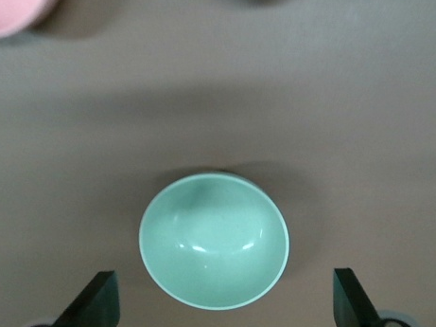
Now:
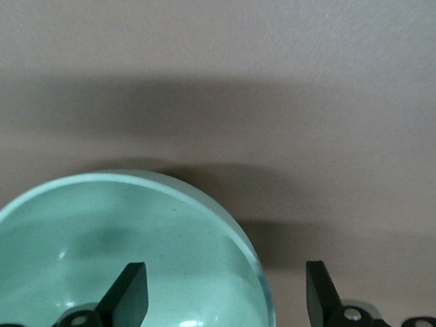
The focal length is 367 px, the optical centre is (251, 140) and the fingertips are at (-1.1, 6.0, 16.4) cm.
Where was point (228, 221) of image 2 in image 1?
[263, 189]
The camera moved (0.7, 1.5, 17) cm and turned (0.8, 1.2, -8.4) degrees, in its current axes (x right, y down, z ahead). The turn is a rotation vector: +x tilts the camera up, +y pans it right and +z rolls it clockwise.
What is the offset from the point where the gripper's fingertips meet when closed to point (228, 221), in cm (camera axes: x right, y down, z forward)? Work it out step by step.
Same point in image 1: (263, 189)
Lens distortion: small
Corrected for the turn = (263, 189) rotated by (-0.8, -1.2, 8.4) degrees = (248, 195)
Shift in y = 195 - 221 = -26 px
Pixels from centre = 195 - 140 = 55 px
Depth = (focal length × move down - pixels from centre × move ahead) / shift = (367 × 1.5 - 55 × 17) / (-26) = (550.5 - 935) / (-26) = -384.5 / (-26) = 14.8 cm
Right of the camera = (x - centre x) × depth / focal length = (228 - 251) × 14.8 / 367 = -0.9 cm
Down from the camera = (y - centre y) × depth / focal length = (221 - 140) × 14.8 / 367 = 3.3 cm
From the fingertips = (right, down, depth) - fingertips = (-0.9, 3.3, 14.8) - (-1.1, 6.0, 16.4) = (0.2, -2.7, -1.6) cm
Would the fingertips close on that exact spot? no
